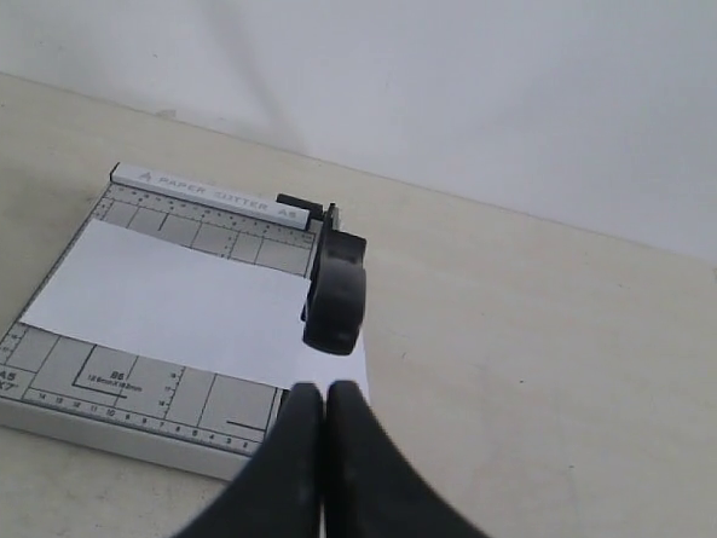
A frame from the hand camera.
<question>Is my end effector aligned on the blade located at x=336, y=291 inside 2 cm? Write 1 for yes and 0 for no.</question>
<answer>1</answer>
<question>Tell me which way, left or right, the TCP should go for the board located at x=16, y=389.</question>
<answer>Left.</answer>
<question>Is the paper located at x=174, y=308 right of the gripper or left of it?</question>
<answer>Left.</answer>
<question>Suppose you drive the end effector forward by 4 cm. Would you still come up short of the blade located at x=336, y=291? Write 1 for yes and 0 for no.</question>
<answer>1</answer>
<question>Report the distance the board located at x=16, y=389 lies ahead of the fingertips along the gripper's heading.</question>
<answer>Approximately 20.0 cm.</answer>
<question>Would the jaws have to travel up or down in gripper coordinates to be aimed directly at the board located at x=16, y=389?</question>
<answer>Down.</answer>
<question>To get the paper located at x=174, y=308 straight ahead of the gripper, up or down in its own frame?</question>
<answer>Down.</answer>
